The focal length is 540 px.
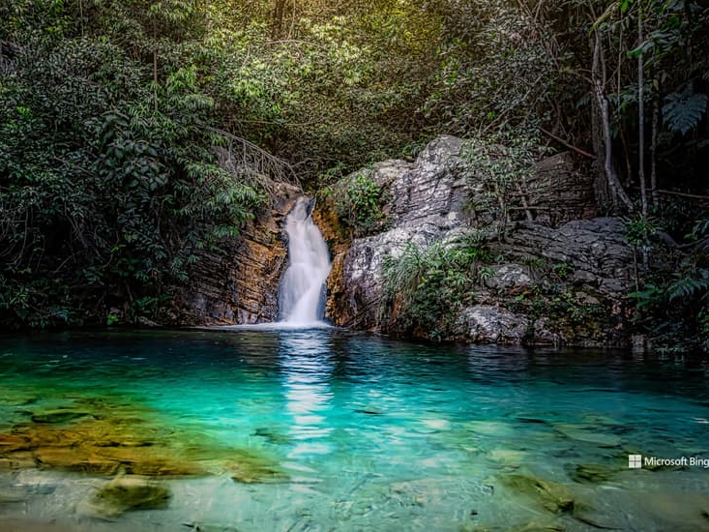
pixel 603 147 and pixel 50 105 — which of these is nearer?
pixel 50 105

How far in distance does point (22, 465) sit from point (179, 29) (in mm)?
11721

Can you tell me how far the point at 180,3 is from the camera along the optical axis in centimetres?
1116

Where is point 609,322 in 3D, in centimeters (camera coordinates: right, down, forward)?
(364, 81, 787)

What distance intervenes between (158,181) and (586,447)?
7860 millimetres

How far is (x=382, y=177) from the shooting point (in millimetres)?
12307

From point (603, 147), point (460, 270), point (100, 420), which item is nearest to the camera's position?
point (100, 420)

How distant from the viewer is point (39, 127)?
879 cm

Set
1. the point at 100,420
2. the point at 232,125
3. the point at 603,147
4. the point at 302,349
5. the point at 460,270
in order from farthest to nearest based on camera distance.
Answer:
the point at 232,125
the point at 603,147
the point at 460,270
the point at 302,349
the point at 100,420

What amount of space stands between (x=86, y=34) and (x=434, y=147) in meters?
7.68

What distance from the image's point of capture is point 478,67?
1031cm

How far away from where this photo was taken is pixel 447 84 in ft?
34.1

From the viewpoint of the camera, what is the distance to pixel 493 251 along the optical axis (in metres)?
8.96

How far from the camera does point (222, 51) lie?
37.4ft

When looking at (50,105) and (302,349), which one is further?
(50,105)

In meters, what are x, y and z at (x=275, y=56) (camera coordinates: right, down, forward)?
(-1.81, -4.75, 12.09)

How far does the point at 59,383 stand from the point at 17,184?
570cm

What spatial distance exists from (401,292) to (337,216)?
12.6ft

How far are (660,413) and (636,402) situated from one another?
1.11ft

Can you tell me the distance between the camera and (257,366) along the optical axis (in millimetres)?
5882

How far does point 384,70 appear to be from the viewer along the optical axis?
52.9 feet

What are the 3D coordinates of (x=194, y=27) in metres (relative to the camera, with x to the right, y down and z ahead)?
(-3.63, -5.42, 12.01)

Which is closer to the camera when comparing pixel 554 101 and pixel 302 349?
pixel 302 349
